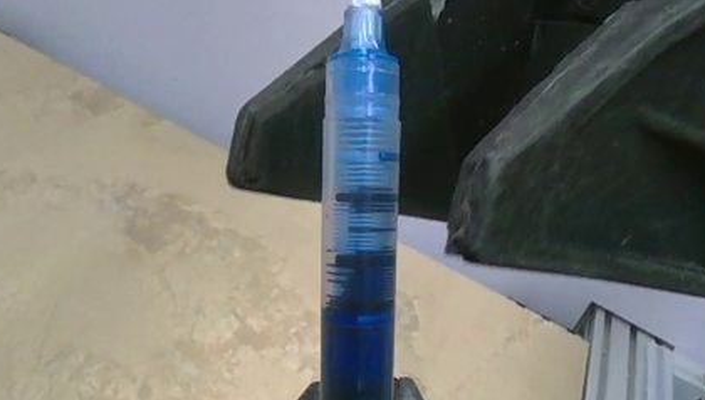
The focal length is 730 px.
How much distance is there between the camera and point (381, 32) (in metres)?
0.09

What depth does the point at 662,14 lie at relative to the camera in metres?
0.10

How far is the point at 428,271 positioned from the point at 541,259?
623mm

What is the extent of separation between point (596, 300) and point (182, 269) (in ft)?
1.40

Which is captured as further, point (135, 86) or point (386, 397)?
point (135, 86)

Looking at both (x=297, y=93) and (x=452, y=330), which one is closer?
(x=297, y=93)

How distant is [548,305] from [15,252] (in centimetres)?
50.8

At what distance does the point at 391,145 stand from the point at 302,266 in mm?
568

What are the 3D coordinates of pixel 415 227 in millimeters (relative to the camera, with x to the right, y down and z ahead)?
(66, 30, 750)

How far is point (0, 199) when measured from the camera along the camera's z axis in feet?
1.96

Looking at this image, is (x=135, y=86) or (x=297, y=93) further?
(x=135, y=86)

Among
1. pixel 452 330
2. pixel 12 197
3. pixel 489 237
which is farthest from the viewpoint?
pixel 452 330

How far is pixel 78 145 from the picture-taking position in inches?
26.93

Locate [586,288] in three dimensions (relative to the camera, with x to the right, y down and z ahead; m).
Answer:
(0.247, 0.093, 0.742)

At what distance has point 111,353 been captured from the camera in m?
0.51

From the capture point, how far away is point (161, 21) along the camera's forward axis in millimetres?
766

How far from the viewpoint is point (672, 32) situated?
103mm

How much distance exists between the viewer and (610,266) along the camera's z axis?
106mm

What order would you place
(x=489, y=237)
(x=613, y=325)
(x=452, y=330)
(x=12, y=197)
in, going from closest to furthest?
(x=489, y=237) < (x=12, y=197) < (x=452, y=330) < (x=613, y=325)

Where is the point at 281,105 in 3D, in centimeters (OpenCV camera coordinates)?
(-1.1, -1.4, 11.5)

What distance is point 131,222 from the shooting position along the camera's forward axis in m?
0.63

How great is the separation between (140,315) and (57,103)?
284 mm

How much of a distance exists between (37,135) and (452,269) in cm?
40.7
